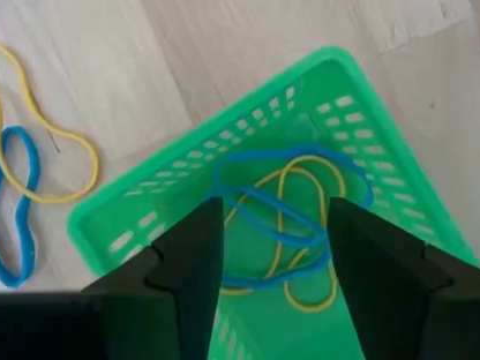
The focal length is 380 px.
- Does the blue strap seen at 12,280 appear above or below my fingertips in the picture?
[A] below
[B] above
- A
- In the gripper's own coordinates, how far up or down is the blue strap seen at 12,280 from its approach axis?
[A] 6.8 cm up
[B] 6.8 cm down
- B
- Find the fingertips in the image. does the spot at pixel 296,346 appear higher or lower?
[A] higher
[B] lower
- B
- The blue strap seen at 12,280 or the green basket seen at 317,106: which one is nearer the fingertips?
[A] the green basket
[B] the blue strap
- A
